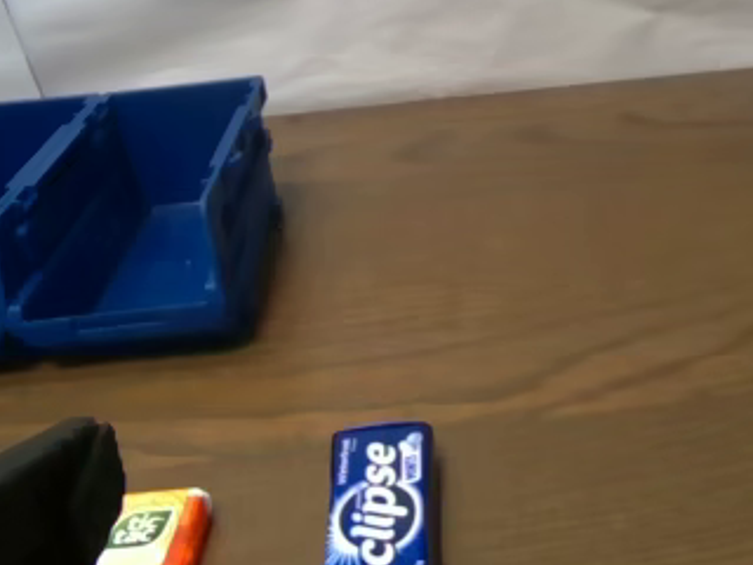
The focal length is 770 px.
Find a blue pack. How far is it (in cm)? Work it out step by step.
Pixel: (382, 540)
Edge pixels: (330, 510), (434, 510)
Apparent size = 434 - 330 = 104 px
True size ≈ 3.5 cm
Distance = focal length · true size / apparent size = 770 · 3.5 / 104 = 25.9 cm
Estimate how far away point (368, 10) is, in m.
0.589
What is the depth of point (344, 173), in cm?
53.6
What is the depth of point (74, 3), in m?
0.562
